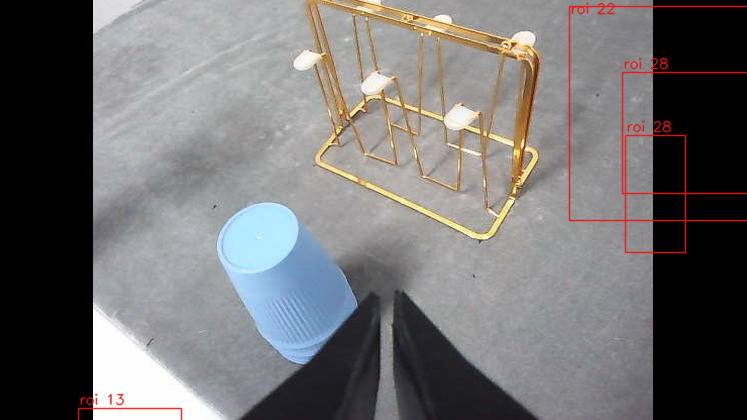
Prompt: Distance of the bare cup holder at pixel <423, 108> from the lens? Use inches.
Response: Depth: 22.1 in.

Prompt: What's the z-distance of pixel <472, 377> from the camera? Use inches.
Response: 3.2 in, roughly.

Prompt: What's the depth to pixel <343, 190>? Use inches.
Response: I'd say 20.0 in.

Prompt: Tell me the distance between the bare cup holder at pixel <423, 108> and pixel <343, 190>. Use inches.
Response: Around 5.9 in, point to point.

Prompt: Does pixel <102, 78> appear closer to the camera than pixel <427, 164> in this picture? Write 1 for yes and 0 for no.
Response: 0

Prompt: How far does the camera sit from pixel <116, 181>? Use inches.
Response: 22.8 in or so.

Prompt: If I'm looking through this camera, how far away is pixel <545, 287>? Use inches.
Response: Its depth is about 16.0 in.

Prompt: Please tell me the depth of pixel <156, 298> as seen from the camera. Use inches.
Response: About 18.6 in.

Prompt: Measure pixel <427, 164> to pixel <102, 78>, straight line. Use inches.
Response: ~21.5 in

